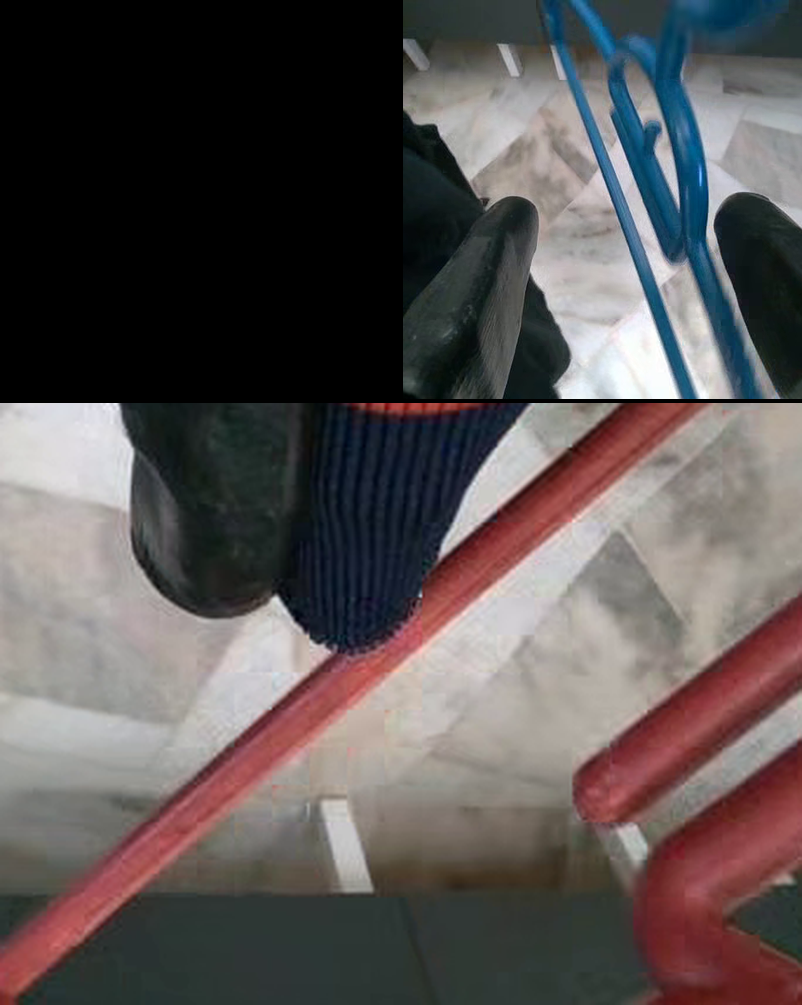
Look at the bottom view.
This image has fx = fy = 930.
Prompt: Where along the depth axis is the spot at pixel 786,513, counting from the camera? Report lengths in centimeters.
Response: 104.0 cm

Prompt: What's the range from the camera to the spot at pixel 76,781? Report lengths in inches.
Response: 41.4 in

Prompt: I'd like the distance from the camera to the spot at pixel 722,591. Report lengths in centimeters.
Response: 109.4 cm

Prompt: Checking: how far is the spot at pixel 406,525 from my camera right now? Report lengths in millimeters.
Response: 71 mm

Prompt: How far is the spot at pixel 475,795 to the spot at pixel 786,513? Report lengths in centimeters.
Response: 48.4 cm

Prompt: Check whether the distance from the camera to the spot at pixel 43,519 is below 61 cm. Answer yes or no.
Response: No

